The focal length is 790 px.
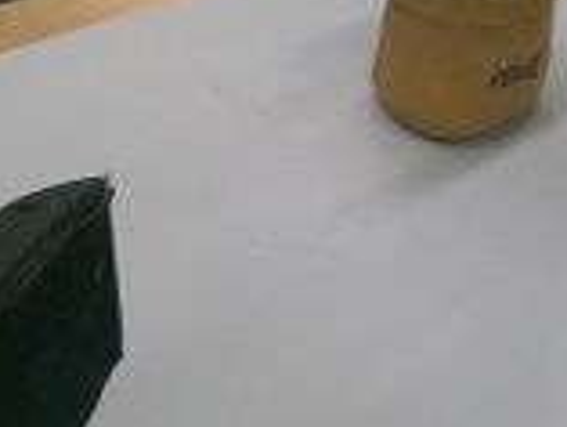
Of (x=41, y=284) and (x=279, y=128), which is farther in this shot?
(x=279, y=128)

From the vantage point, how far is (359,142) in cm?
36.1

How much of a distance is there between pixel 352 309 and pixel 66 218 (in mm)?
210

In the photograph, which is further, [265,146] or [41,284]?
[265,146]

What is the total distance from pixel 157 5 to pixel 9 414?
16.44 inches

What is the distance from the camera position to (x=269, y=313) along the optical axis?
291 mm

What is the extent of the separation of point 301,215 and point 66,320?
24.4 centimetres

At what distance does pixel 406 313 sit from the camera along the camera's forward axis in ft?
0.94

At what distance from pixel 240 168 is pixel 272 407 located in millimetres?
124

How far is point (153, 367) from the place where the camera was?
0.908ft

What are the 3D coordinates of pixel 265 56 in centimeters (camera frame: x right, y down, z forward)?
(-0.9, -8.5, 42.0)

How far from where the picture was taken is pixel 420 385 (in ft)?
0.86

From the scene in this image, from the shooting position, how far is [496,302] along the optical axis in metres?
0.29

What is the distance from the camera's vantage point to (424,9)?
1.055 feet

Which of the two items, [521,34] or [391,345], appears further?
[521,34]

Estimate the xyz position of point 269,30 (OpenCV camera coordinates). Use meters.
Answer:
(-0.007, -0.103, 0.439)

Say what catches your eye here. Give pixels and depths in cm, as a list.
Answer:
- pot (467, 27): 31.7 cm

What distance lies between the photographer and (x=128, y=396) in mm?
269
